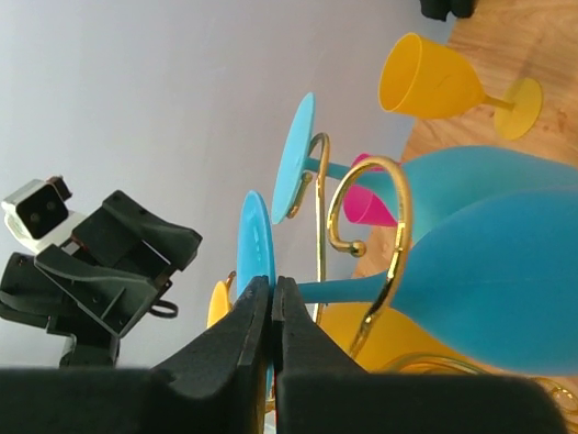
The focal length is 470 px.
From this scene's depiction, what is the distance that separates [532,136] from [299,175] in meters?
0.408

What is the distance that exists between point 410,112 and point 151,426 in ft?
1.701

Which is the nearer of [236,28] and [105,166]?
[236,28]

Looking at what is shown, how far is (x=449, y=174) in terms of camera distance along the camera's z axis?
26.6 centimetres

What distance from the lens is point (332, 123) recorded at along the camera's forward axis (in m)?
0.817

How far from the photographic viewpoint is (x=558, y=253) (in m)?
0.160

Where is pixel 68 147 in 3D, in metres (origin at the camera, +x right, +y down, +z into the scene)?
(-0.349, -0.110, 0.749)

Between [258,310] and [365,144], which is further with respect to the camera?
[365,144]

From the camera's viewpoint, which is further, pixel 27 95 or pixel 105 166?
pixel 105 166

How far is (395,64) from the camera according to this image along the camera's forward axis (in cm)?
53.3

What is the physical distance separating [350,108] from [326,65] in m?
0.086

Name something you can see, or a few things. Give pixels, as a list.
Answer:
- yellow glass (431,76)

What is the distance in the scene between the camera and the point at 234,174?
2.709 feet

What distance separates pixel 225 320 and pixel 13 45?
28.67 inches

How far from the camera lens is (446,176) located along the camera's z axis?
0.265m

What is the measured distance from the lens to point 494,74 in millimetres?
609

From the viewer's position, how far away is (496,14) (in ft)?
2.054

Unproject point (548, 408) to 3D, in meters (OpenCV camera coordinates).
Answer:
(0.018, 0.013, 0.032)
